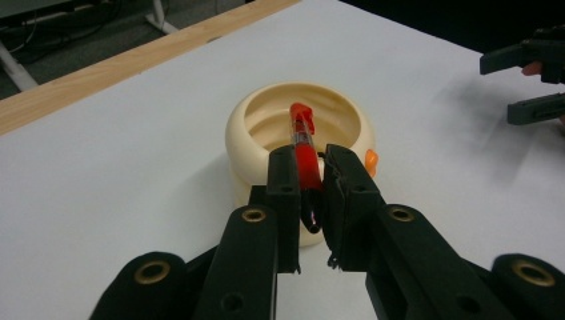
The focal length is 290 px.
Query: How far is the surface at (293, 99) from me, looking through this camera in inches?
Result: 9.2in
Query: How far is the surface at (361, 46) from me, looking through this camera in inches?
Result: 18.1in
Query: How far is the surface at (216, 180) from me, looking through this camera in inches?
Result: 11.0in
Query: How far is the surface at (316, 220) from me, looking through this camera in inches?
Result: 3.7in
